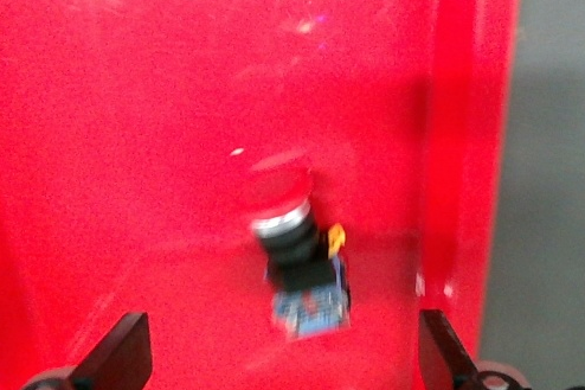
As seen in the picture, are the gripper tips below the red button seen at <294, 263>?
Yes.
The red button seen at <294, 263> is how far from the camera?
That's 8.3 inches.
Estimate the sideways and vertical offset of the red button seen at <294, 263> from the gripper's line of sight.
Move 0.0 inches to the right and 0.6 inches up to align with the red button seen at <294, 263>.
